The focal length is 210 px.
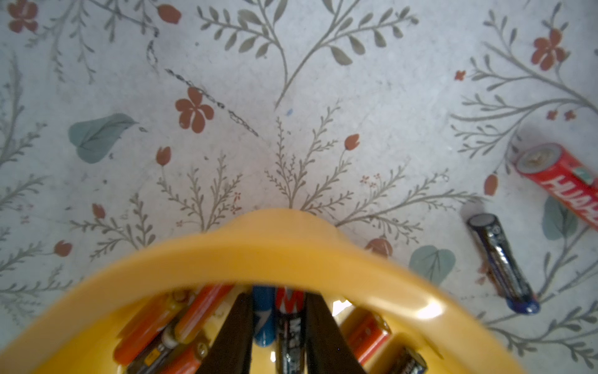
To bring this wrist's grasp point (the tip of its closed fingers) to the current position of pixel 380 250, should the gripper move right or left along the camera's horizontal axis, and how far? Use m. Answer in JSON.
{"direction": "right", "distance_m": 0.043}

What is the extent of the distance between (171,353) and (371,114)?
0.135 m

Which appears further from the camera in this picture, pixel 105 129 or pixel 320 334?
pixel 105 129

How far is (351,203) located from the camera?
0.303ft

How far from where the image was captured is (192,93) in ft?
0.296

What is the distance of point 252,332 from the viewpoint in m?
0.075

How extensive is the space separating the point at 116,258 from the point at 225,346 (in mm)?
80

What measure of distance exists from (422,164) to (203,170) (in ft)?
0.310

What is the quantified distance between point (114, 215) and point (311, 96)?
0.106 metres

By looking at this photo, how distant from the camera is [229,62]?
8.8cm

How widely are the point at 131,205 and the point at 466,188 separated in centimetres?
14.9

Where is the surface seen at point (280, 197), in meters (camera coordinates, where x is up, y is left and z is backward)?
(-0.005, 0.002, -0.094)

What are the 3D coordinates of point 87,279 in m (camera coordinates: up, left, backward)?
(-0.045, 0.101, -0.107)

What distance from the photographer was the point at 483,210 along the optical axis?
88 millimetres

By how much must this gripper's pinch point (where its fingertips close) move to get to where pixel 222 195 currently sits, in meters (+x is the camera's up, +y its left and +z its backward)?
(0.046, 0.029, -0.001)

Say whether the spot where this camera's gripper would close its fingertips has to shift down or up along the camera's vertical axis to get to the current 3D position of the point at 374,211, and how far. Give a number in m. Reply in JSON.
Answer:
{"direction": "up", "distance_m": 0.040}

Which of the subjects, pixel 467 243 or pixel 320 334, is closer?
pixel 320 334

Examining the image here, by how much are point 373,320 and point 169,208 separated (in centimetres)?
10.6

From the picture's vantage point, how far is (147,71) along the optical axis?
9.0cm

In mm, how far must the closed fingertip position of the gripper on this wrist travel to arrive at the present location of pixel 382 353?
50

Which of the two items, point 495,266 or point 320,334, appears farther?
point 495,266

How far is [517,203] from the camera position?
87 millimetres

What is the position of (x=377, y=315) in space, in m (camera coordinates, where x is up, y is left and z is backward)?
(-0.057, -0.043, -0.098)

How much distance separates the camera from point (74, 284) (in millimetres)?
109

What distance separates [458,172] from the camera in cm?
8.7
